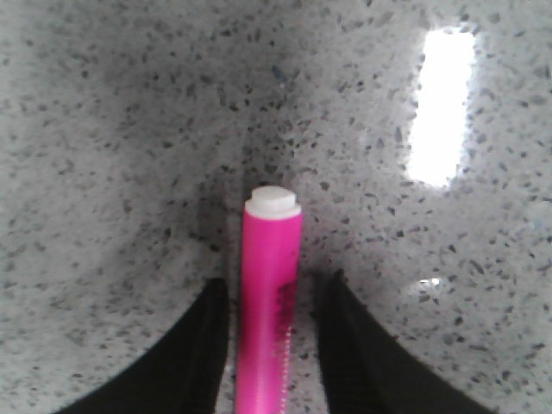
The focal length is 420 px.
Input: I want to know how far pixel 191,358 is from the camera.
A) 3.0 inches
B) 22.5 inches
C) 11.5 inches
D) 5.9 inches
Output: A
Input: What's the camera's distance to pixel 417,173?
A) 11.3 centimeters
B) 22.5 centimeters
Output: A
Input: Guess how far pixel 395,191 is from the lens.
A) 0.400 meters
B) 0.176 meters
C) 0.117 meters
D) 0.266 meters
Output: C
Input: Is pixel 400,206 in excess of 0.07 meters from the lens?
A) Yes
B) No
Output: A
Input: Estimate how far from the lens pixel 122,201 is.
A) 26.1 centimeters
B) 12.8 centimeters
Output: B
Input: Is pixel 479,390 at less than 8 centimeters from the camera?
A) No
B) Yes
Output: A
